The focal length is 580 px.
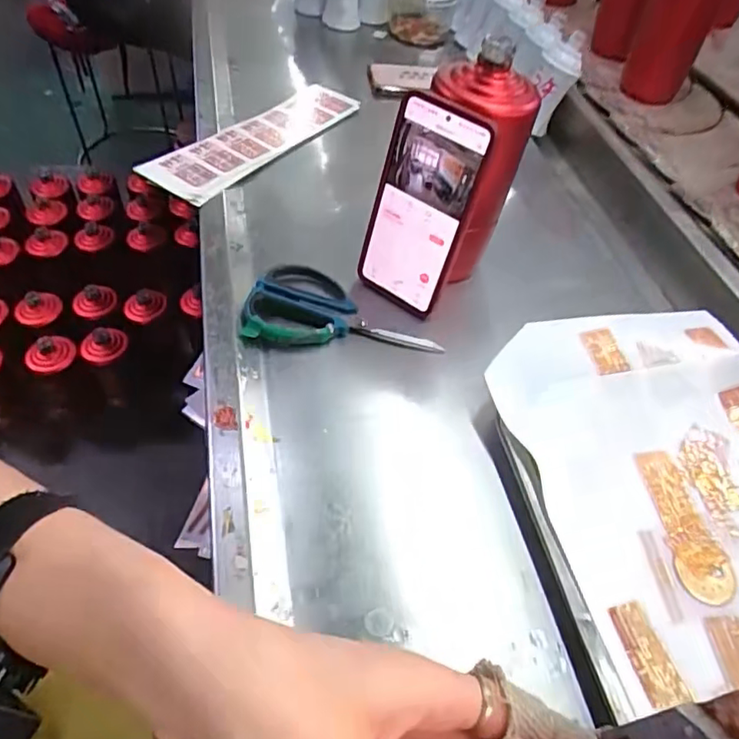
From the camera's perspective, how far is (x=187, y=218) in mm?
1170

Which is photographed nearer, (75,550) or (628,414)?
(75,550)

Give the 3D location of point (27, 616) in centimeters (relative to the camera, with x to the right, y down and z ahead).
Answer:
(-13.5, 9.7, 23.0)

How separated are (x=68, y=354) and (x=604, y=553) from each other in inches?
35.22

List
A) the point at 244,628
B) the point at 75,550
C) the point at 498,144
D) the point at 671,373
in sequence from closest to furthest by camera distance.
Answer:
1. the point at 244,628
2. the point at 75,550
3. the point at 498,144
4. the point at 671,373

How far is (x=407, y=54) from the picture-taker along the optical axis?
0.98m

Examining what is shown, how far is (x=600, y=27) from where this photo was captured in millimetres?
896

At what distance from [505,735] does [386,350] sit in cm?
31.3

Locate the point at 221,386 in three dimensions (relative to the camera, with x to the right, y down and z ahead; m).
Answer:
(-0.112, 0.013, 0.440)

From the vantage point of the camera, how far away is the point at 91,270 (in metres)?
1.22

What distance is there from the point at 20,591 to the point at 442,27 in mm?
1024

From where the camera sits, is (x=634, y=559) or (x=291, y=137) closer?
(x=634, y=559)

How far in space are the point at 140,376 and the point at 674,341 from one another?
0.89 metres

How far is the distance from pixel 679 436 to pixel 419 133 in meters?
0.31

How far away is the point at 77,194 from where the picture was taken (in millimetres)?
1307

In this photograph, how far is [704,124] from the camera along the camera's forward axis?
78.9 centimetres

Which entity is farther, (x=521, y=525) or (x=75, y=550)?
(x=521, y=525)

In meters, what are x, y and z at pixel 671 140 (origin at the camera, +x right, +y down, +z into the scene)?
(0.391, -0.298, 0.755)

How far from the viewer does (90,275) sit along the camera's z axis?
1217 mm

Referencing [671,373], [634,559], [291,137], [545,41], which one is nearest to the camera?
[634,559]

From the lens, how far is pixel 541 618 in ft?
1.17

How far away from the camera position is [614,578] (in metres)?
0.37
